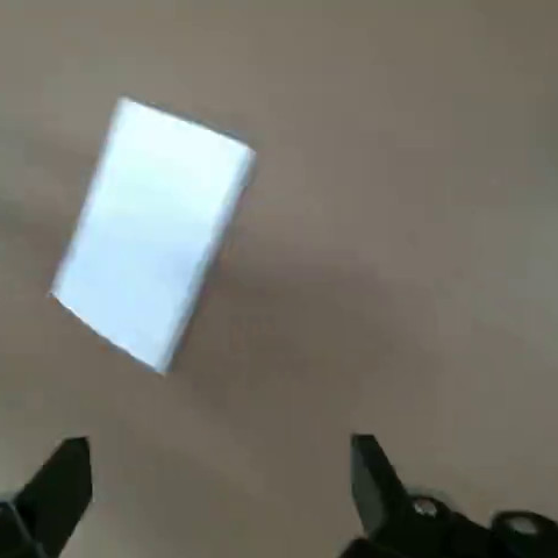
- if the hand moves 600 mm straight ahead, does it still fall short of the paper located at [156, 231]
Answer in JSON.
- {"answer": false}
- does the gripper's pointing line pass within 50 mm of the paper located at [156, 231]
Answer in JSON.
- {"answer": false}
